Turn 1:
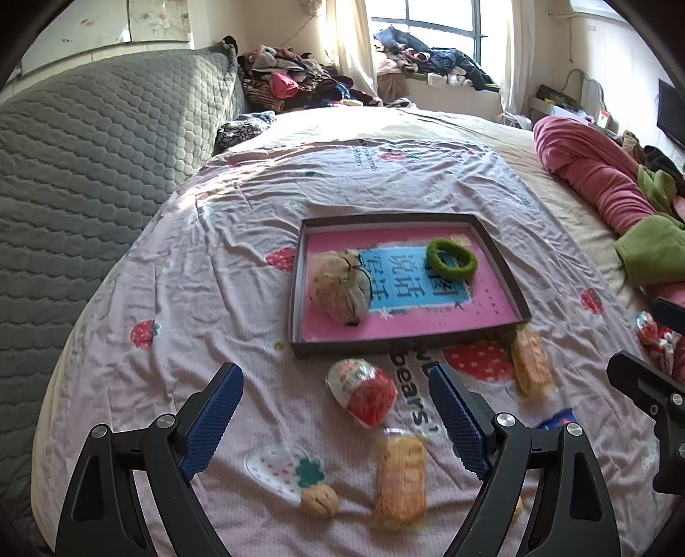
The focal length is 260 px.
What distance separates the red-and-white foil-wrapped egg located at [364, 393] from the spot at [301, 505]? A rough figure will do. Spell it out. one hundred twenty-four millimetres
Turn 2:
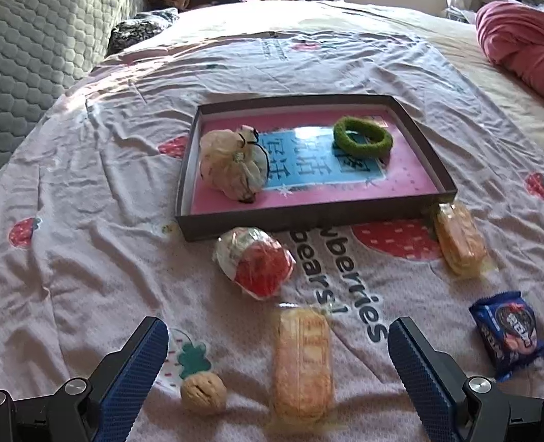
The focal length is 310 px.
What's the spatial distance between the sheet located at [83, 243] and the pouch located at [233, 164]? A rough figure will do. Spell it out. one hundred ninety-seven millimetres
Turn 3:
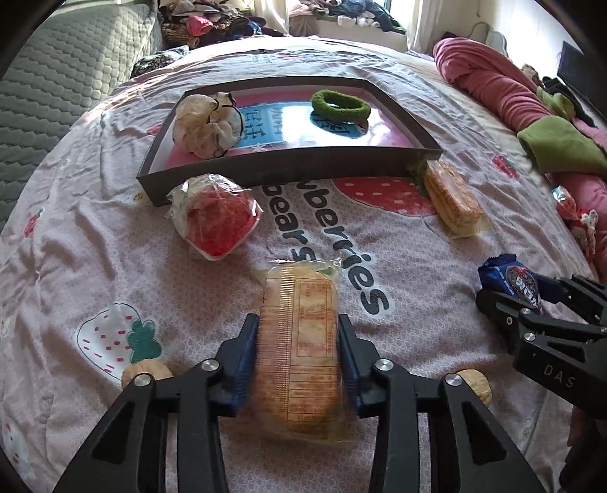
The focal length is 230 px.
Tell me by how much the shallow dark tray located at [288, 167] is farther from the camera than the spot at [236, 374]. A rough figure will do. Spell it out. one hundred seventeen millimetres
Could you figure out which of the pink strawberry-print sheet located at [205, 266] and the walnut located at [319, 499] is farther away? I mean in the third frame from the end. the pink strawberry-print sheet
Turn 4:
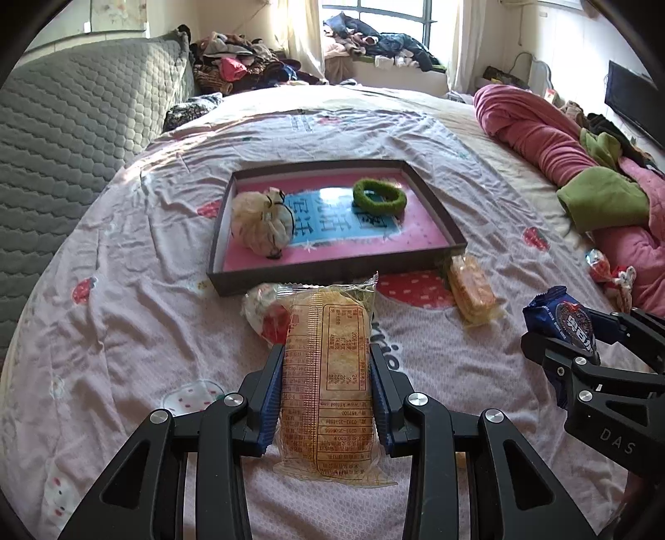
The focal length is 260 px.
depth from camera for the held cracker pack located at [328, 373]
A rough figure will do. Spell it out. one hundred one millimetres
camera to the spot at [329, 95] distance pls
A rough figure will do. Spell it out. nine hundred eighty-one millimetres
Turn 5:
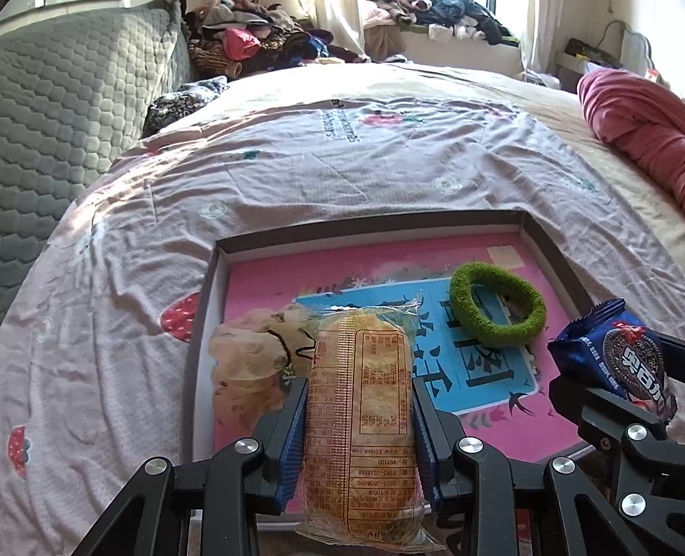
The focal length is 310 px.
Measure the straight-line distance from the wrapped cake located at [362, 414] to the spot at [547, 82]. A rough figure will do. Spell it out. two thousand eight hundred thirty-two millimetres
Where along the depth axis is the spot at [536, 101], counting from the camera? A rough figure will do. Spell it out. seven hundred eighty-eight millimetres
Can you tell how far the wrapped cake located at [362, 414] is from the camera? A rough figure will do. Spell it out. ninety-seven millimetres
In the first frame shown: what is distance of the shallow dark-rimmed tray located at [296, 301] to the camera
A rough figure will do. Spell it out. three hundred forty millimetres
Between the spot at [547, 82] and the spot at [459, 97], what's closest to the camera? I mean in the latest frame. the spot at [459, 97]
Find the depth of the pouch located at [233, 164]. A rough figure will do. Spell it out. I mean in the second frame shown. three hundred forty-three millimetres
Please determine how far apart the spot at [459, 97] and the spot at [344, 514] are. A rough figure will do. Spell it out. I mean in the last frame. eight hundred ninety-five millimetres
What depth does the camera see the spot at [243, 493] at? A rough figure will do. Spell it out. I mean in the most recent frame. fifty-eight millimetres
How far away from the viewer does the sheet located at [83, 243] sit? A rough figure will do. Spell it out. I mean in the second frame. three hundred sixteen millimetres
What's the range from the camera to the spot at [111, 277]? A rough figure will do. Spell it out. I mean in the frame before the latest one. two hundred seventy-six millimetres
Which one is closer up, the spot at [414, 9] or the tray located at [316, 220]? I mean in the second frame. the tray located at [316, 220]
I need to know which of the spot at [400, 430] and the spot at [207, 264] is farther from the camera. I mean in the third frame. the spot at [207, 264]
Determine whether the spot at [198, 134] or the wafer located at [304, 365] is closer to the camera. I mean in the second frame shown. the wafer located at [304, 365]
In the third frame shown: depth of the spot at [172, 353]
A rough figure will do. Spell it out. one hundred seventeen millimetres
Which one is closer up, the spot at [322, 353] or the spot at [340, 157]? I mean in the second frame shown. the spot at [322, 353]
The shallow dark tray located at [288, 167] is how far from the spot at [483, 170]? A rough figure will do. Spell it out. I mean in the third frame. two hundred seventy-six millimetres
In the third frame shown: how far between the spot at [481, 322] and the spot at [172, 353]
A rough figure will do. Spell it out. two hundred three millimetres
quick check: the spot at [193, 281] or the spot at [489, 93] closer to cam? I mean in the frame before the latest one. the spot at [193, 281]
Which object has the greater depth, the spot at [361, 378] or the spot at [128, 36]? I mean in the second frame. the spot at [128, 36]
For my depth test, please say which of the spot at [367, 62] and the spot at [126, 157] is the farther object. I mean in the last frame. the spot at [367, 62]
